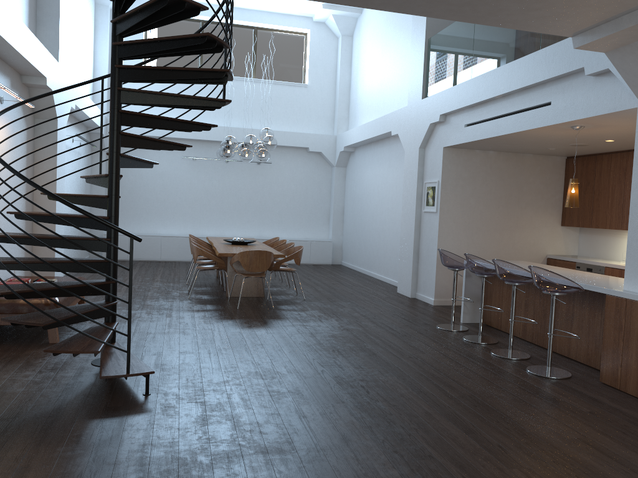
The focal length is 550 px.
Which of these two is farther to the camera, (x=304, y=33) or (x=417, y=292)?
(x=304, y=33)

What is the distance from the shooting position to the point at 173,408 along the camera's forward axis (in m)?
3.90

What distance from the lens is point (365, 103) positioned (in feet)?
42.8

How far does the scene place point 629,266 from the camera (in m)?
4.88

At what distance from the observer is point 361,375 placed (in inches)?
192

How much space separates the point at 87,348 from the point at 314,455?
187cm

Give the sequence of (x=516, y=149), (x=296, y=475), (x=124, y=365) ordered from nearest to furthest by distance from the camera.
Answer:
(x=296, y=475), (x=124, y=365), (x=516, y=149)

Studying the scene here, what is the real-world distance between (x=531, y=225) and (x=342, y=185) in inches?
242

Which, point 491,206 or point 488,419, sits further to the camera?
point 491,206

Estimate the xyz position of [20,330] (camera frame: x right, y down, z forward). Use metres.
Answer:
(-3.21, 0.98, 5.94)

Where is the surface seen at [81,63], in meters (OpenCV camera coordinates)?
(-4.85, -3.59, 11.30)

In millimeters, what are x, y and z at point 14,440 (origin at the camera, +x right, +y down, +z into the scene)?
(-1808, 1198, 3275)

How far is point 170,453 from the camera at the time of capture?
10.5 ft

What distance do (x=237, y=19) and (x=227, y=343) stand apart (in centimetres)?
1041

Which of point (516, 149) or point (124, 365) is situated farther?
point (516, 149)

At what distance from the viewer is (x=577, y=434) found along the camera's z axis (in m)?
3.78

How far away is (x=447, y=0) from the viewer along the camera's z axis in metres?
3.96

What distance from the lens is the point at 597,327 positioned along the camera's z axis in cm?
543

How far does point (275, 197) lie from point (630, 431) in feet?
36.8

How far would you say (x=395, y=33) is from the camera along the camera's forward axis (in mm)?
11326

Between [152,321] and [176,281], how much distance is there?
11.3 ft

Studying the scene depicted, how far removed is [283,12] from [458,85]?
24.6 feet

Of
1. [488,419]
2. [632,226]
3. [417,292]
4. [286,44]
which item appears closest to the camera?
[488,419]
